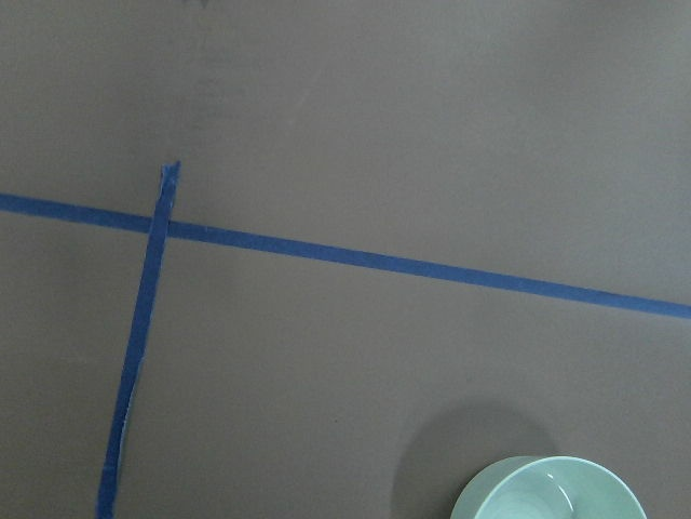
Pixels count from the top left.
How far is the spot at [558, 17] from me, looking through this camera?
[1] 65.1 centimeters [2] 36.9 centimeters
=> [2] 36.9 centimeters
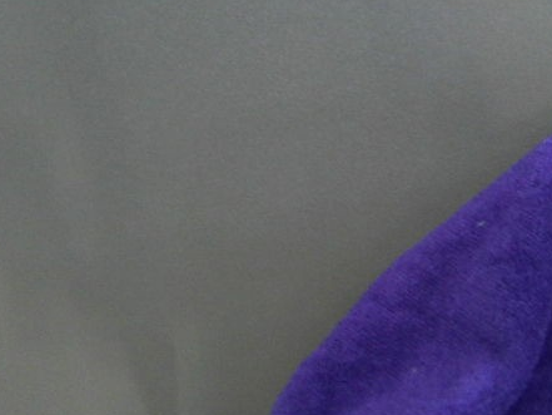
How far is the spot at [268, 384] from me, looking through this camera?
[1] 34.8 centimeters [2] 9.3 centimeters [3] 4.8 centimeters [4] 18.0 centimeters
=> [4] 18.0 centimeters
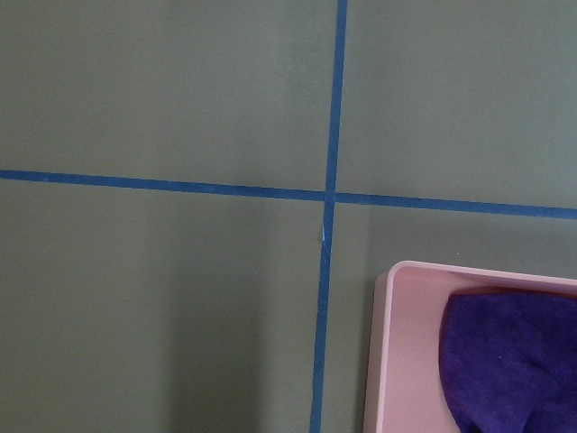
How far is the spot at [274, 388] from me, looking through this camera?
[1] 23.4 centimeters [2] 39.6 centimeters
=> [2] 39.6 centimeters
